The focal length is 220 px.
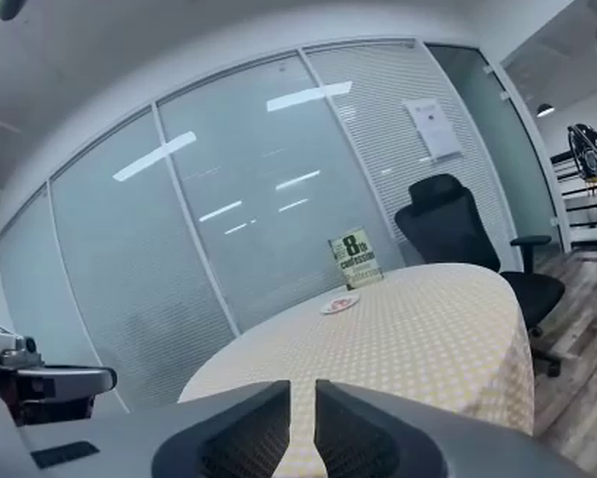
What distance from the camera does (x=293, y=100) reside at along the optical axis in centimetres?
139.1

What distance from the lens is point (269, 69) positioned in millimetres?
1414

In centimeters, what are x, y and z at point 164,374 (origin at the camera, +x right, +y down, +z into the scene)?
(-88.6, 85.7, 114.4)

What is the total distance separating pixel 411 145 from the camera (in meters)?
1.398

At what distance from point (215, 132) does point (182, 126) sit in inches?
9.79

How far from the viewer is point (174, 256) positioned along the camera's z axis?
1235mm

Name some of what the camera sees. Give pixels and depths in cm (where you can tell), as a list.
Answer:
- office chair (454, 230): 110.8 cm
- glass wall (269, 192)
- dotted yellow tablecloth (417, 326): 40.4 cm

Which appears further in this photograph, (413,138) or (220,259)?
(413,138)

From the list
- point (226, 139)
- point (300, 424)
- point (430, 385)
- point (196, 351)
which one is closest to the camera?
point (430, 385)

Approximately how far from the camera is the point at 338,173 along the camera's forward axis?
135.0cm

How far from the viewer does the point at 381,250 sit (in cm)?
131.2

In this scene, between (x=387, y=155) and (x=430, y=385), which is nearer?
(x=430, y=385)

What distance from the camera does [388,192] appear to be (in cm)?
134.9

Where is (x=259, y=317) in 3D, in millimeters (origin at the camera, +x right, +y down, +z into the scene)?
(-229, 458, 1227)

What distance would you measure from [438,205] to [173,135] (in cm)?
168.1

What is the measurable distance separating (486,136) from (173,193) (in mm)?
2531

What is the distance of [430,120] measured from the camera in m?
1.422

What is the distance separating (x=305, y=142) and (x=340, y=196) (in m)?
0.405
